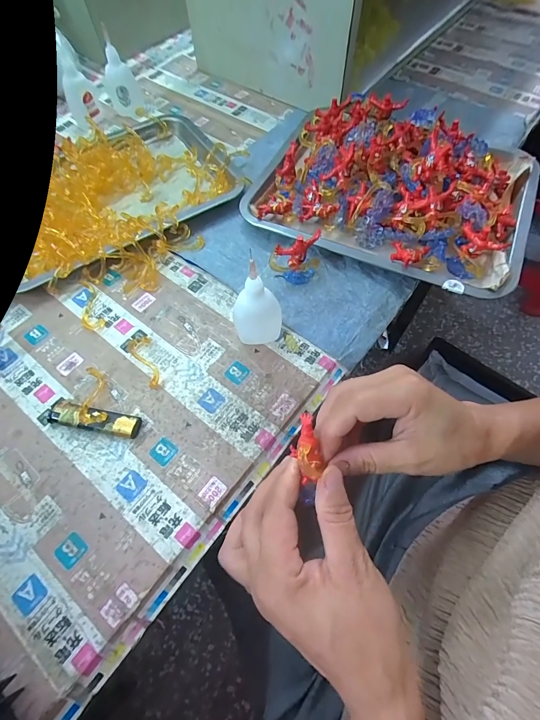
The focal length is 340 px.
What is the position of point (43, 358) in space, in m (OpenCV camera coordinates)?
(-0.225, -0.002, 0.339)

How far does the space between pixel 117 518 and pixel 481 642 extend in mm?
271

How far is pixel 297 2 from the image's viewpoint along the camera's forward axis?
434 millimetres

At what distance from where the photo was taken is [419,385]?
0.721 feet

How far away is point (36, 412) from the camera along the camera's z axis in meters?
0.313

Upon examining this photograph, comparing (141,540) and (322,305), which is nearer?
(141,540)

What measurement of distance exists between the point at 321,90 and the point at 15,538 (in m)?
0.641

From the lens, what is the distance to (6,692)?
0.216 metres

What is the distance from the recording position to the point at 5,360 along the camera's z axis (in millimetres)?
338

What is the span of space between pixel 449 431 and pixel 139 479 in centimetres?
24.1

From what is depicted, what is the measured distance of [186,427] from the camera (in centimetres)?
30.6

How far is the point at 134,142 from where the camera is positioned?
0.468 meters

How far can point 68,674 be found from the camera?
0.745 feet

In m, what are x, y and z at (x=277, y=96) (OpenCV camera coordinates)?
(0.012, -0.414, 0.538)

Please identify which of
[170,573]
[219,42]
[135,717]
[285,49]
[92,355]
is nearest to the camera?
[170,573]

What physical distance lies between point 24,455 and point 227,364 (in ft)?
0.630

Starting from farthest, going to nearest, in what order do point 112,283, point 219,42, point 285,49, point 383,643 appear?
point 219,42 → point 285,49 → point 112,283 → point 383,643

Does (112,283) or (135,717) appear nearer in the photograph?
(112,283)

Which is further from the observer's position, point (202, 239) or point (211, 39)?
point (211, 39)

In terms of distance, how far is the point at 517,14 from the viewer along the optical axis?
64.7cm

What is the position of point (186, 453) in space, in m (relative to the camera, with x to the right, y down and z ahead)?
(-0.072, 0.081, 0.295)

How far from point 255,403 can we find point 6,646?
0.796 feet

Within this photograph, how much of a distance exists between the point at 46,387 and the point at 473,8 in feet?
3.232
